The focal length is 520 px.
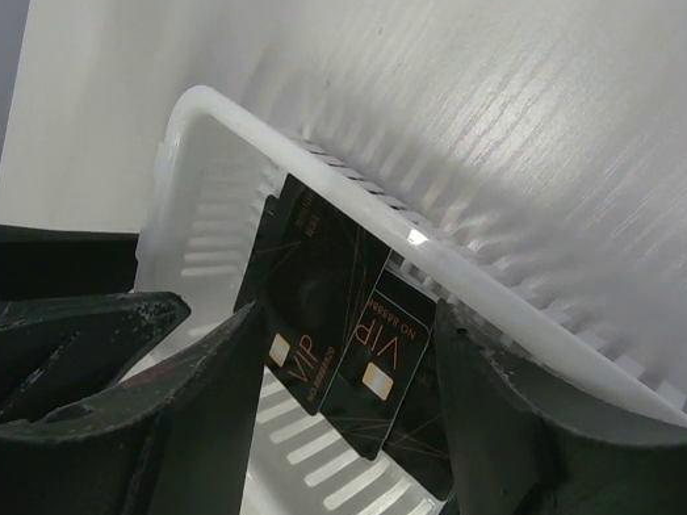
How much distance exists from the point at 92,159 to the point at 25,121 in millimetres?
126

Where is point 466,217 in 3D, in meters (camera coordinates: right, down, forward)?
(0.035, -0.011, 0.146)

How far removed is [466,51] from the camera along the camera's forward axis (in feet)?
0.459

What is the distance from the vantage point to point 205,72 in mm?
226

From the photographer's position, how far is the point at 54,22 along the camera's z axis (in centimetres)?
33.9

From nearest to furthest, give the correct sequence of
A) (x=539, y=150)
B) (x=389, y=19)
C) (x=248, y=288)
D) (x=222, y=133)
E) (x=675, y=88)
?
(x=675, y=88), (x=539, y=150), (x=389, y=19), (x=222, y=133), (x=248, y=288)

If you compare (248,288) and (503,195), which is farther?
(248,288)

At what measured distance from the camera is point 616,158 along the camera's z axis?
0.117 metres

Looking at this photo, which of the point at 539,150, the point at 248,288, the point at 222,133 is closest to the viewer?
the point at 539,150

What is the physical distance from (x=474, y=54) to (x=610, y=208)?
55mm

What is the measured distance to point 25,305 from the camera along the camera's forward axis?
0.163 metres

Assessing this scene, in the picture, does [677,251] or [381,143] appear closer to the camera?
[677,251]

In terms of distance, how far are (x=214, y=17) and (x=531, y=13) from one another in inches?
5.63

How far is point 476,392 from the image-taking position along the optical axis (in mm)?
98

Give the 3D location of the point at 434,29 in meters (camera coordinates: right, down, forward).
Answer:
(0.026, -0.066, 0.146)

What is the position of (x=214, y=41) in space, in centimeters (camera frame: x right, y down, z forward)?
(-5.5, -9.3, 22.0)

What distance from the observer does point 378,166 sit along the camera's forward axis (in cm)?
16.5

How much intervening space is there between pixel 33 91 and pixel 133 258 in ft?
0.830

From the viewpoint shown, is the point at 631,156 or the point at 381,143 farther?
the point at 381,143

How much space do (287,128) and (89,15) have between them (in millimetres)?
191

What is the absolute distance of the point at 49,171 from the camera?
37.0cm

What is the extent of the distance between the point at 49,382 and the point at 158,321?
37 mm

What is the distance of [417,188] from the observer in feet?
0.512
